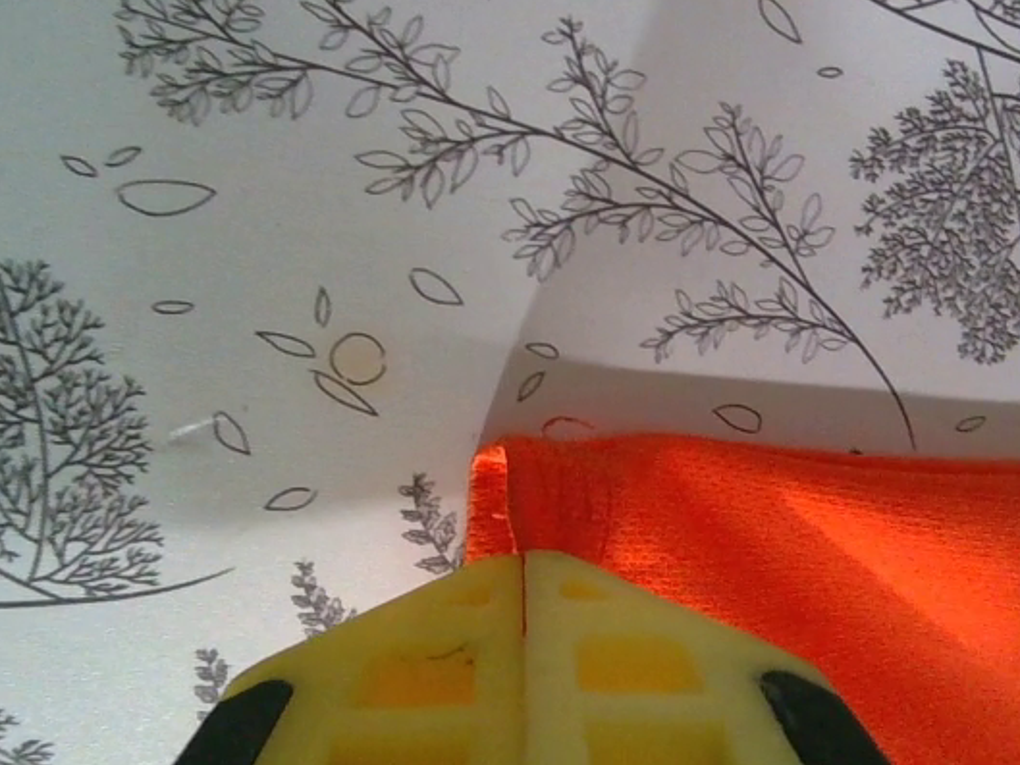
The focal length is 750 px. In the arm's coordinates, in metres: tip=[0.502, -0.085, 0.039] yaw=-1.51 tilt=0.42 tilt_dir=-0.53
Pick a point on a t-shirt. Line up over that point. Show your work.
T-shirt: pixel (814, 569)
Going straight down, the gripper lands at: (502, 550)
Offset right in the image ≈ 0.051 m
Offset up in the image ≈ -0.009 m
Image right, in the arm's axes = (cos(yaw), sin(yaw)) = (cos(-1.51), sin(-1.51)) = (0.061, -0.998)
Image up, in the arm's axes = (-sin(yaw), cos(yaw)) = (0.998, 0.061)
Move = offset right × image right + offset up × image up = 0.051 × (0.061, -0.998) + (-0.009) × (0.998, 0.061) = (-0.006, -0.051) m
New position = tip + move = (0.502, -0.085) + (-0.006, -0.051) = (0.496, -0.136) m
Length of the move = √((-0.006)² + (-0.051)²) = 0.051 m
Already lined up (within 0.02 m)? 0.051 ≥ 0.02, so no
